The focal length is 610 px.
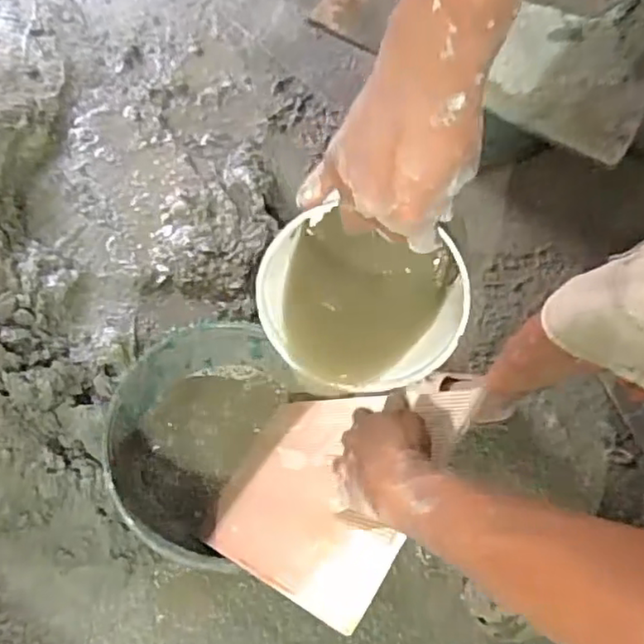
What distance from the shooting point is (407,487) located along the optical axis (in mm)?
414

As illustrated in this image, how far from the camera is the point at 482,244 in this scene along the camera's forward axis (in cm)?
129.6

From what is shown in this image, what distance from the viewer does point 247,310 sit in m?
1.119

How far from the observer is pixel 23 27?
1.339 m

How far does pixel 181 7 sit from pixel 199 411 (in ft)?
3.168

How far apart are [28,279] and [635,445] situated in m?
1.161

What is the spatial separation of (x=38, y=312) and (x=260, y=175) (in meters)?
0.500

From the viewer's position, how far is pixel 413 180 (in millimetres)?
374

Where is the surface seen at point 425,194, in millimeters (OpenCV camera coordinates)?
(57, -70, 378)

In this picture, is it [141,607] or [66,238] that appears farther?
[66,238]

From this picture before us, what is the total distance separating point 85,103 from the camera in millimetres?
1293

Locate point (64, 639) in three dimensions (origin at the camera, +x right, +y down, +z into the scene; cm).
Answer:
(-44.4, 54.8, 94.2)

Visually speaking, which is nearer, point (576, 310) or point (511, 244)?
point (576, 310)

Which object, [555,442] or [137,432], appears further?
[555,442]

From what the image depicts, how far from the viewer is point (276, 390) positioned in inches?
36.27

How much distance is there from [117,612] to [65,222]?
29.39 inches

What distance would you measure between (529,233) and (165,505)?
883 millimetres

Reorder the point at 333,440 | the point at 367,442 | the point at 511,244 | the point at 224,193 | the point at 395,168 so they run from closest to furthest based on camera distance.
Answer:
the point at 395,168, the point at 367,442, the point at 333,440, the point at 224,193, the point at 511,244

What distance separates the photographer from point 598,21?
967 millimetres

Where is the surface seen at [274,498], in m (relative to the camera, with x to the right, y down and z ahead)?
(-0.059, 0.216, 0.716)

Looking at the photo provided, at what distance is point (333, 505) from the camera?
0.580 metres

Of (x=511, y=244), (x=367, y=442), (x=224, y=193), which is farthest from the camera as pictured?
(x=511, y=244)

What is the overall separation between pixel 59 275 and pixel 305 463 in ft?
2.257
